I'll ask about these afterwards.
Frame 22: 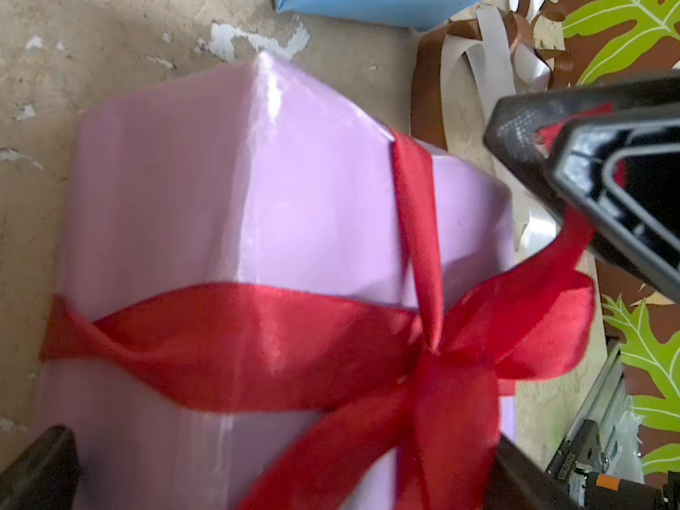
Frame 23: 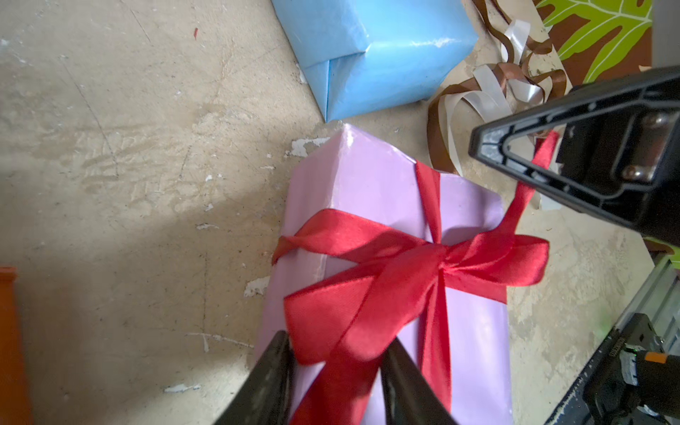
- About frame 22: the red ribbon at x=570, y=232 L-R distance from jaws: 8 centimetres to the right
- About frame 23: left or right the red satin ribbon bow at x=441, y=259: right
